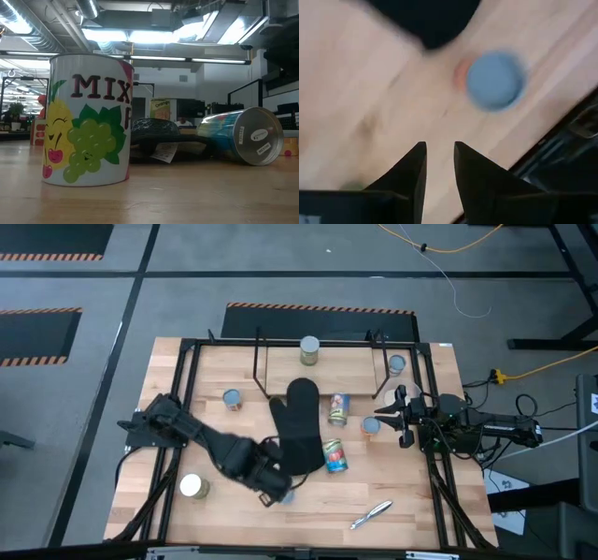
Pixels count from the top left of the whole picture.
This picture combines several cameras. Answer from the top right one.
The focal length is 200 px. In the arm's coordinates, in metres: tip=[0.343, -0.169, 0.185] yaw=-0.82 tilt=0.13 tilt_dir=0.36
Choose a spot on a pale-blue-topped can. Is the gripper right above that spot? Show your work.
Pale-blue-topped can: pixel (494, 79)
Where the gripper would land: (421, 97)
Error right in the image: about 0.074 m
Error up in the image: about 0.031 m
Image right, in the arm's axes = (cos(yaw), sin(yaw)) = (cos(-0.82), sin(-0.82)) = (0.682, -0.731)
Image up, in the arm's axes = (-sin(yaw), cos(yaw)) = (0.731, 0.682)
Move = error right * image right + error up * image up = 0.074 * (0.682, -0.731) + 0.031 * (0.731, 0.682) = (0.073, -0.033) m
Target = tip + move = (0.343, -0.169) + (0.073, -0.033) = (0.416, -0.202) m
Distance to move = sqrt(0.073^2 + (-0.033)^2) = 0.080 m
Lined up (within 0.02 m)? 0.080 >= 0.02, so no
